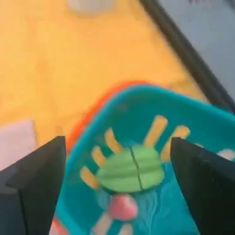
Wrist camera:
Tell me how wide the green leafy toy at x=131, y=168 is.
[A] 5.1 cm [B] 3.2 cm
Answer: A
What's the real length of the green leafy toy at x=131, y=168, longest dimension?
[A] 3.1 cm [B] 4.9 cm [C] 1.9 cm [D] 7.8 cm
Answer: D
